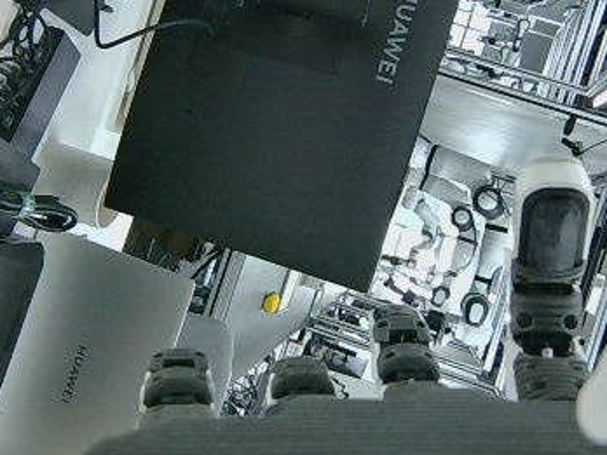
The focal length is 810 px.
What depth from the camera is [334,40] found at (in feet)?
2.76

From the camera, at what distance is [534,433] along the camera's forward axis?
0.12 meters

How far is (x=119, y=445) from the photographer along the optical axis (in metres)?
0.13

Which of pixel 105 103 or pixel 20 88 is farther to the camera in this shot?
pixel 105 103

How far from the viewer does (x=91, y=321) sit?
3.209 feet

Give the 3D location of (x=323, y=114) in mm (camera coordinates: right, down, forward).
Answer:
(21, -118, 839)

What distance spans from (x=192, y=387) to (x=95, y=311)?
0.79 meters

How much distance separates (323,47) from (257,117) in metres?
0.10

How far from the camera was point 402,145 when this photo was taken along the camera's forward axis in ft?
2.68

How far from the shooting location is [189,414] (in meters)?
0.21

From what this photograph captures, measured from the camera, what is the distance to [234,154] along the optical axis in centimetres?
86.8

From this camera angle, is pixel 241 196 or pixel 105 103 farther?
pixel 105 103

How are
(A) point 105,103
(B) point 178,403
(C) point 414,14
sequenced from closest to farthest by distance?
(B) point 178,403 < (C) point 414,14 < (A) point 105,103

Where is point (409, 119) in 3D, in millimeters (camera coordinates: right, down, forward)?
(108, -110, 816)

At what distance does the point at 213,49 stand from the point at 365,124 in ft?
0.63

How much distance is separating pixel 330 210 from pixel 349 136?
78mm

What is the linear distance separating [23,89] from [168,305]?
289 millimetres

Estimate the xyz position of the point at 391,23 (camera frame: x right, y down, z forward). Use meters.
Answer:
(0.091, -0.212, 0.825)

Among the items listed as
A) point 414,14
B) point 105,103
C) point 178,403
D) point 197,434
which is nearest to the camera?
point 197,434

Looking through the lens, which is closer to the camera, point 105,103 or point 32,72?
point 32,72

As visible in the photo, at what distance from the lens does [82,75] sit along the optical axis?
3.344 ft

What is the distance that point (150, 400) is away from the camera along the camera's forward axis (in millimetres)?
218

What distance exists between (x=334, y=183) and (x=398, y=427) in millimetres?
704
